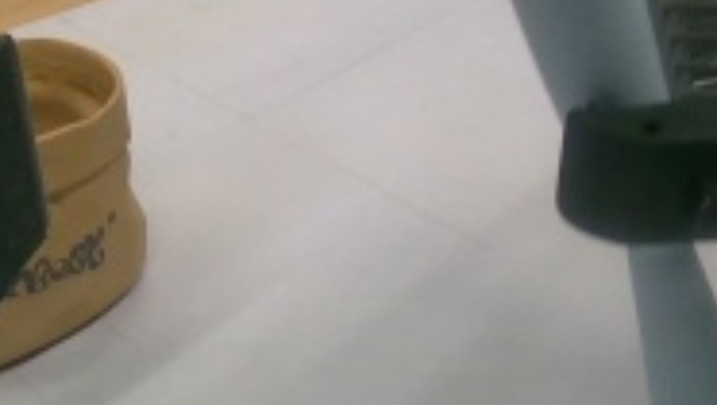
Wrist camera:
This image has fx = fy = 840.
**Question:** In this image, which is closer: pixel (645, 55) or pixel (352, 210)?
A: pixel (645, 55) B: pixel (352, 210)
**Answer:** A

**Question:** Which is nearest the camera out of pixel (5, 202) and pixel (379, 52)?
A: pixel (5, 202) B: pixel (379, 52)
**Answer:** A

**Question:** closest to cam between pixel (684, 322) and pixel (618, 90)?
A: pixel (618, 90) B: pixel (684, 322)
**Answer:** A

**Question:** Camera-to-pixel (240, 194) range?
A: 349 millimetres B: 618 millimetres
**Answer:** A

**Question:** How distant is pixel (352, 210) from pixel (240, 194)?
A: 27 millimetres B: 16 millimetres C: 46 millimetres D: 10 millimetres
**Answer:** C

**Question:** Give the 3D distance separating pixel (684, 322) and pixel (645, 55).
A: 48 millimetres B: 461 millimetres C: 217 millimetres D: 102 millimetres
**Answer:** D

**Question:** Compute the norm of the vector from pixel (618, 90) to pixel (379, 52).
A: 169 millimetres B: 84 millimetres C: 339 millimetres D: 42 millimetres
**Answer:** C

